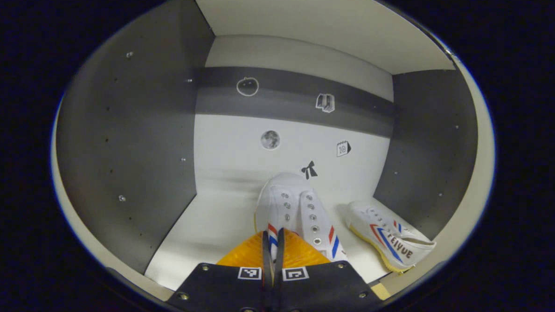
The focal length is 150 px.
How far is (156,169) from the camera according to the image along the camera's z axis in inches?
6.26

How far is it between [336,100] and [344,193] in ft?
0.959

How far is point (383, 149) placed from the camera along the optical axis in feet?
1.206

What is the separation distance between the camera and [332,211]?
31.8 cm

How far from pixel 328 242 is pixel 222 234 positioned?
0.614 feet

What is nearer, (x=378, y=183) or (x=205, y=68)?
(x=205, y=68)

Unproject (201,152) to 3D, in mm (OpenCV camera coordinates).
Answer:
(-176, -9, 312)

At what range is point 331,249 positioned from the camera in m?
0.103

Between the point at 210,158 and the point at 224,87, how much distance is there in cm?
18.4

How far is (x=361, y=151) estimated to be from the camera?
1.188ft

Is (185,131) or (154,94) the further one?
(185,131)

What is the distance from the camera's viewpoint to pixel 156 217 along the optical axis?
147mm

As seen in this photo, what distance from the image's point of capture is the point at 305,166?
13.99 inches

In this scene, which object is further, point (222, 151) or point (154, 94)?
point (222, 151)

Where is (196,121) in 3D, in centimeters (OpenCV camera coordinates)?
(-18.0, -8.9, 28.9)

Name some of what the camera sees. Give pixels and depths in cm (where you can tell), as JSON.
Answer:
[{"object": "cabinet", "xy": [128, 140]}, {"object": "shelf", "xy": [207, 224], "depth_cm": 23.2}]

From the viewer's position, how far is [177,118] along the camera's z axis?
207mm

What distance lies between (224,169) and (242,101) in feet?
0.589
